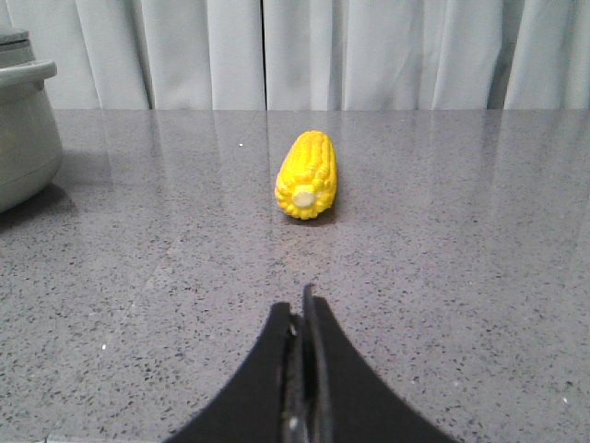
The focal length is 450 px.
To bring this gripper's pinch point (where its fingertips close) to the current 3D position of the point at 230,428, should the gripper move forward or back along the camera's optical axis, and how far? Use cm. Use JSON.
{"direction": "back", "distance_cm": 5.2}

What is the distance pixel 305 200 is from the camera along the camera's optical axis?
1.161 ft

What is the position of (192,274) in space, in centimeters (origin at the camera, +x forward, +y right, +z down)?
(30.6, -6.7, 4.3)

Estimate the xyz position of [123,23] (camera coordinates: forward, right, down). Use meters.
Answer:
(0.709, -0.262, -0.290)

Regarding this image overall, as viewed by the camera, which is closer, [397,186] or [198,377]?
[198,377]

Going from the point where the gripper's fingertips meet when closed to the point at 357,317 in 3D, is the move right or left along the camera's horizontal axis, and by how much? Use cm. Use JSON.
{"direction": "right", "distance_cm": 3.5}

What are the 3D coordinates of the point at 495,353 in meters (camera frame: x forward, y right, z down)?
(0.234, 0.104, 0.073)

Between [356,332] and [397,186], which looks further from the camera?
[397,186]

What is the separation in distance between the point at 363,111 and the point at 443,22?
171 mm

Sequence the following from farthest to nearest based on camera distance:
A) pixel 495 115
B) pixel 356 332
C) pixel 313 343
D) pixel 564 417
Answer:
pixel 495 115 > pixel 356 332 > pixel 564 417 > pixel 313 343

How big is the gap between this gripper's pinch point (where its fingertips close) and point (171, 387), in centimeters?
12.9

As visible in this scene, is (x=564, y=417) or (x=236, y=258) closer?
(x=564, y=417)

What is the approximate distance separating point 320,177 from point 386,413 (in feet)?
0.963

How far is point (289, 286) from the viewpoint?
0.292 m

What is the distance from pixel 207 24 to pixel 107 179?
1.169 feet

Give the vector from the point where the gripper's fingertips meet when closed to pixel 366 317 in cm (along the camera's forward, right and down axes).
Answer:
(14.5, 4.0, 3.0)

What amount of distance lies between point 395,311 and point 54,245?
255 millimetres

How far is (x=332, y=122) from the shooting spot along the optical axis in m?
0.683

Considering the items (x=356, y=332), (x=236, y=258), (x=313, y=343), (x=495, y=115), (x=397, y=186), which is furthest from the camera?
(x=495, y=115)

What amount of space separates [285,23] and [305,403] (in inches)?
26.73

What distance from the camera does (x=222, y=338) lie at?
9.76 inches

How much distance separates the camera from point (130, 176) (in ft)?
1.583

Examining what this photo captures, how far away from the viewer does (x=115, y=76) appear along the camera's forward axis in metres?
0.745

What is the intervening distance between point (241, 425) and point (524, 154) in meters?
0.542

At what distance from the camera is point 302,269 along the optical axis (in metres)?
0.309

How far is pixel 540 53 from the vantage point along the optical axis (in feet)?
2.244

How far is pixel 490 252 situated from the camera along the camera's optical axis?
326 mm
